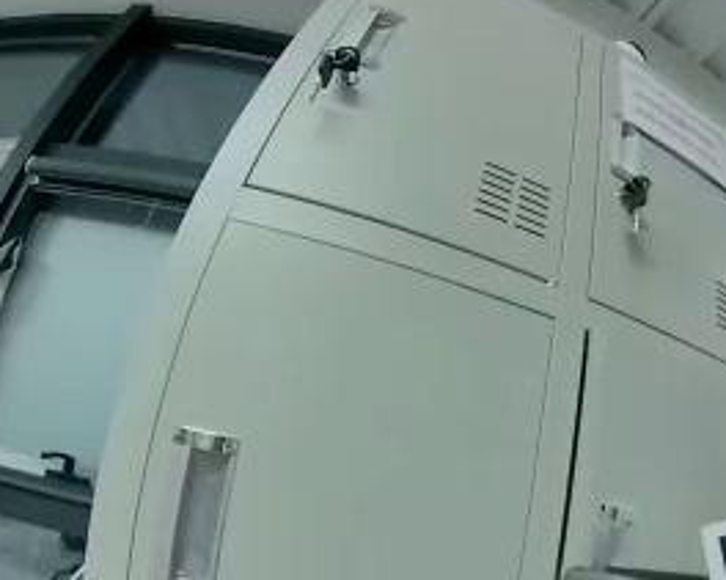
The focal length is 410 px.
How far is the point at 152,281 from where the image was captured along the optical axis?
3.736ft

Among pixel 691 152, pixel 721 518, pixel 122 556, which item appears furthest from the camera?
pixel 691 152

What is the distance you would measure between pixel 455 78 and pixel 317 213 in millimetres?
216

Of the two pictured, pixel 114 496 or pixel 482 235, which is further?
pixel 482 235

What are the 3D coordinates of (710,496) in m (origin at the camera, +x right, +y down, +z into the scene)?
(0.319, 0.173, 0.262)

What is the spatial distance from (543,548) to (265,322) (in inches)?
10.00

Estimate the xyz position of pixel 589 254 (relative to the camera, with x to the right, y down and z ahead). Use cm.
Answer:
(20.1, -4.4, 35.6)

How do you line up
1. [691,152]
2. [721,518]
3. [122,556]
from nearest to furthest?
[122,556], [721,518], [691,152]

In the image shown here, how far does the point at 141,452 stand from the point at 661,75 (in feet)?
2.486

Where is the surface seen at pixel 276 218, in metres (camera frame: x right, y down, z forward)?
(-0.063, -0.053, 0.330)

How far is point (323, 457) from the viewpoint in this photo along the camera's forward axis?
25.7 centimetres

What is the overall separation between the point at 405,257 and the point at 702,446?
324mm

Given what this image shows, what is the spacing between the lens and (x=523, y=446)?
0.270 metres

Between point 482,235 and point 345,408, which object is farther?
point 482,235

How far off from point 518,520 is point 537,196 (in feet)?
0.942

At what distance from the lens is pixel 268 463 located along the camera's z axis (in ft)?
0.830

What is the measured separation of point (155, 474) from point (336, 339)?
144 millimetres

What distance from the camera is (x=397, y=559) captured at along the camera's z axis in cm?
23.0

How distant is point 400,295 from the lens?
12.29 inches

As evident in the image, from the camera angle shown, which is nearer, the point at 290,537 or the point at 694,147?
the point at 290,537

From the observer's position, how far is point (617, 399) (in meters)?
0.295

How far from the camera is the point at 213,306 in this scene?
0.970ft

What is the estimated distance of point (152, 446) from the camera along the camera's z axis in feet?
0.828
